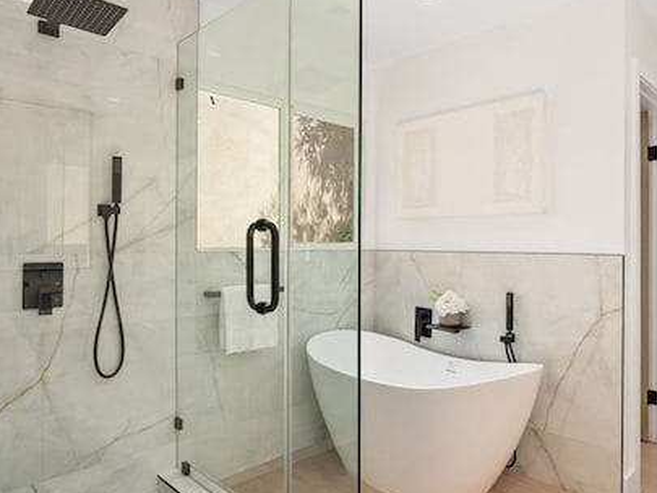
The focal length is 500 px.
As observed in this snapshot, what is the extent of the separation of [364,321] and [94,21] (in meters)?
2.38

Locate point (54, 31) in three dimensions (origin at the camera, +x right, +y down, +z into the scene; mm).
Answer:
(-1036, -828, 2114)

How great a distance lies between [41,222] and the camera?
2048 mm

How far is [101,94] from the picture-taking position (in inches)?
87.0

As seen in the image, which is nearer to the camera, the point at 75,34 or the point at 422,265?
the point at 75,34

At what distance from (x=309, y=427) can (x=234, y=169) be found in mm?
1017

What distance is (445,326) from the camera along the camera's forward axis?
2.88 m

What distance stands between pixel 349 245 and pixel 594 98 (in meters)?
1.61

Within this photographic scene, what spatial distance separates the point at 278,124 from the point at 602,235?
1.66 metres

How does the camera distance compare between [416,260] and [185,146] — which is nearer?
[185,146]

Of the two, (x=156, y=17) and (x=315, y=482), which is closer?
(x=315, y=482)

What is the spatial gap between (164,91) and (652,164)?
2843 mm

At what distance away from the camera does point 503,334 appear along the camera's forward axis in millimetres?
2694

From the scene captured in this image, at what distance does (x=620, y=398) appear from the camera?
222 cm

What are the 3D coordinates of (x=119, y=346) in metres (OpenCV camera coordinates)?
(-0.87, 0.42, 2.27)

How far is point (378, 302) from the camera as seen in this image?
140 inches

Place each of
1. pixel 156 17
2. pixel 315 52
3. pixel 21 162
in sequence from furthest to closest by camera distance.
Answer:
pixel 156 17 → pixel 21 162 → pixel 315 52

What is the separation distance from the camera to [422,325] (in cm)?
314

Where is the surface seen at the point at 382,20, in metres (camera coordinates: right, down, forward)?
(0.32, -1.31, 2.88)

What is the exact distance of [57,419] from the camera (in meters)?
2.13

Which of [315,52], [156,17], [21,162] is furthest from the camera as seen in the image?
[156,17]

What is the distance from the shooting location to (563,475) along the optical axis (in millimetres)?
2419

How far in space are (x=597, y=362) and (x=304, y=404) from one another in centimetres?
151
